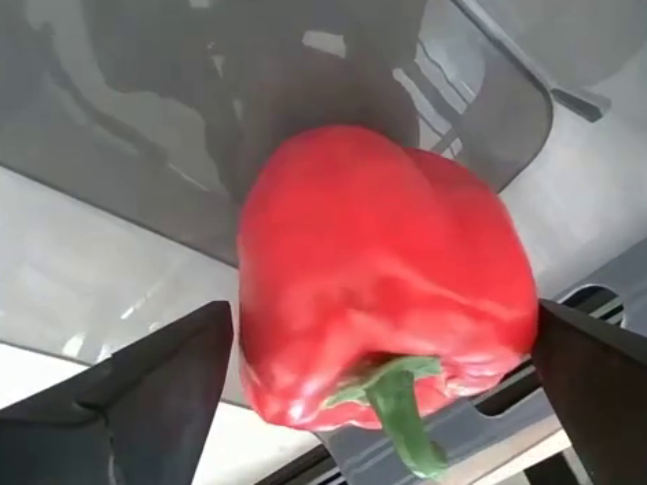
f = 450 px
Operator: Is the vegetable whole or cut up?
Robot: It looks whole, with no cut pieces in view.
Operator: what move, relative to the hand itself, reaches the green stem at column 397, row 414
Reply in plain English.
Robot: 0.2 centimeters right, 1.2 centimeters down and 2.0 centimeters back to reach the green stem at column 397, row 414.
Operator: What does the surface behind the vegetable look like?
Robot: Smooth, shiny and grey
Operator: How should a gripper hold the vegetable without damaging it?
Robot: Grip it gently around its sides, as squeezing too hard could bruise or crush it.
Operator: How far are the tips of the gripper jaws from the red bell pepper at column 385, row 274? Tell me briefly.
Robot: 2.3 centimeters, roughly.
